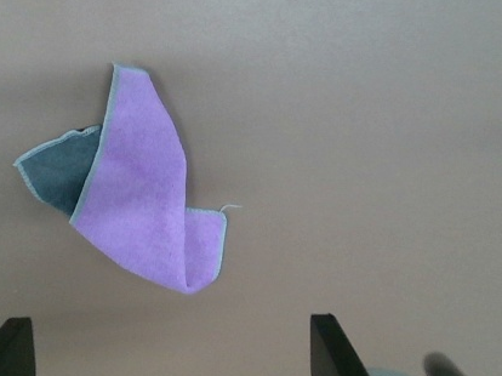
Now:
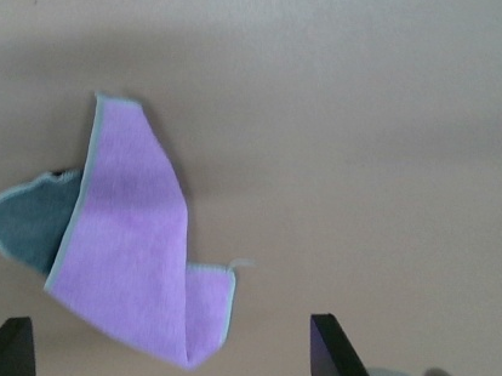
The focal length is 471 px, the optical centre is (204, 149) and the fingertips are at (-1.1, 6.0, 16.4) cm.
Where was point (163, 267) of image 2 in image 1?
[166, 207]
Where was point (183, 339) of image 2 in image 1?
[183, 267]
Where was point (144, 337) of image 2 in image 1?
[151, 266]
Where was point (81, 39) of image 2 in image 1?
[102, 21]
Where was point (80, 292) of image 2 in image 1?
[98, 228]
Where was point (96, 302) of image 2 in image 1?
[111, 237]
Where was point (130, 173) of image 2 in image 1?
[140, 127]
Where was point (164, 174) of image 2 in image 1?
[167, 128]
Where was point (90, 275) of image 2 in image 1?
[106, 214]
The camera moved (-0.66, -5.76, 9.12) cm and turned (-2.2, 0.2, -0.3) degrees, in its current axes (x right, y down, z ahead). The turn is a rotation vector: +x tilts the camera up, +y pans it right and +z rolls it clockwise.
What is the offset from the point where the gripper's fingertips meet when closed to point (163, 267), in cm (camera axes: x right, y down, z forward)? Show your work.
In image 1: (166, 207)
Lens distortion: small
Without the rotation = (166, 207) rotated by (2.2, -0.2, 0.3) degrees = (164, 189)
Disparity in y = 189 - 267 = -78 px
Pixels from centre = 189 - 149 = 40 px
Depth = (focal length * move down - pixels from centre * move ahead) / disparity = (471 * (-5.76) - 40 * 9.12) / (-78) = (-2712.96 - 364.8) / (-78) = -3077.76 / (-78) = 39.5 cm
Right of the camera = (x - centre x) * depth / focal length = (163 - 204) * 39.5 / 471 = -3.4 cm
Down from the camera = (y - centre y) * depth / focal length = (267 - 149) * 39.5 / 471 = 9.9 cm
From the fingertips = (right, down, depth) - fingertips = (-3.4, 9.9, 39.5) - (-1.1, 6.0, 16.4) = (-2.3, 3.9, 23.1) cm
Between the fingers? no
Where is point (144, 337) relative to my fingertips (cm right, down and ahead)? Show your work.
In image 1: (151, 266)
Lens distortion: small
Without the rotation = (151, 266) rotated by (2.2, -0.2, 0.3) degrees = (149, 247)
Disparity in y = 247 - 337 = -90 px
Pixels from centre = 247 - 149 = 98 px
Depth = (focal length * move down - pixels from centre * move ahead) / disparity = (471 * (-5.76) - 98 * 9.12) / (-90) = (-2712.96 - 893.76) / (-90) = -3606.72 / (-90) = 40.1 cm
Right of the camera = (x - centre x) * depth / focal length = (144 - 204) * 40.1 / 471 = -5.1 cm
Down from the camera = (y - centre y) * depth / focal length = (337 - 149) * 40.1 / 471 = 16.0 cm
From the fingertips = (right, down, depth) - fingertips = (-5.1, 16.0, 40.1) - (-1.1, 6.0, 16.4) = (-4.0, 10.0, 23.7) cm
Between the fingers? no
